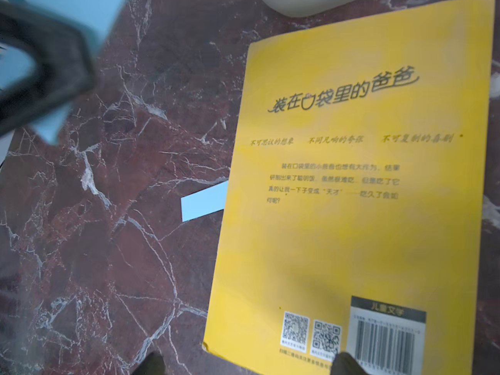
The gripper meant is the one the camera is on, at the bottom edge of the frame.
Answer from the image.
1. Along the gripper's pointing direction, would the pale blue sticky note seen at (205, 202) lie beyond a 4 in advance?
Yes
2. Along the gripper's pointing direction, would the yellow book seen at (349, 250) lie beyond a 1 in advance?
Yes
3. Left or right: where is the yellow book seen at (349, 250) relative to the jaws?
right
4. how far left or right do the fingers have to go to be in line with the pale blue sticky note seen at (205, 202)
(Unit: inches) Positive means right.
-1.4
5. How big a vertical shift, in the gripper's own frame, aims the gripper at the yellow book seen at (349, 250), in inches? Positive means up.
0.3
